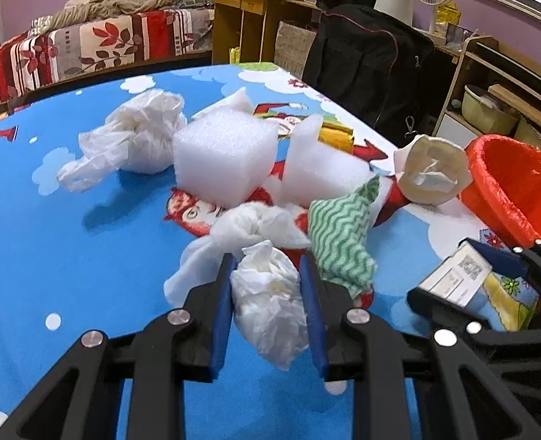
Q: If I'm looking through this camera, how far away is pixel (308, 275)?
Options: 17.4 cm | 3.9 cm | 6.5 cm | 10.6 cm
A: 10.6 cm
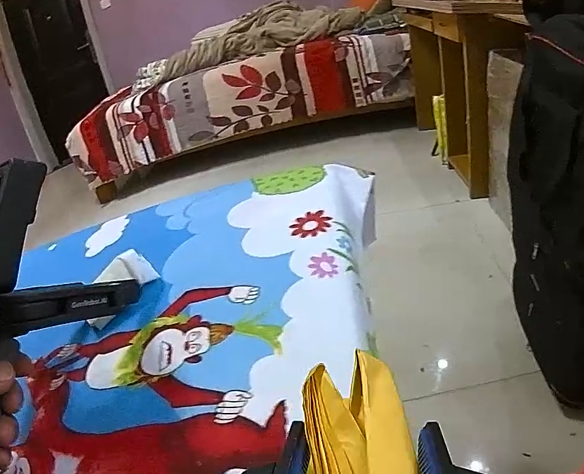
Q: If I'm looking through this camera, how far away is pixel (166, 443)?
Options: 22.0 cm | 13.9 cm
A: 22.0 cm
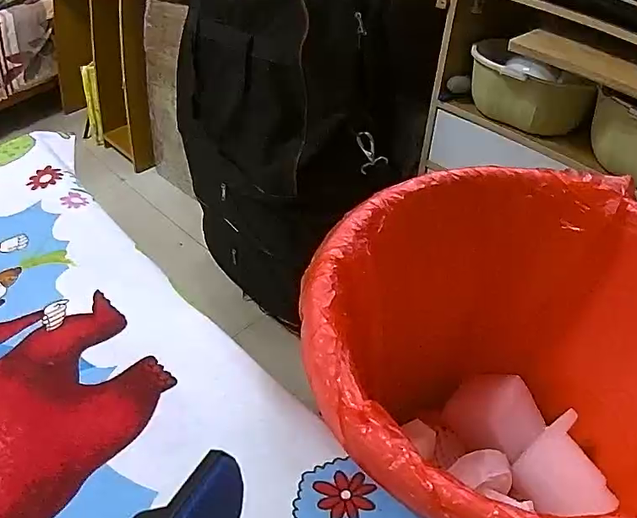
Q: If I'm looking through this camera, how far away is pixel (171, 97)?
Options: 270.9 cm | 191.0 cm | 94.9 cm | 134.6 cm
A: 134.6 cm
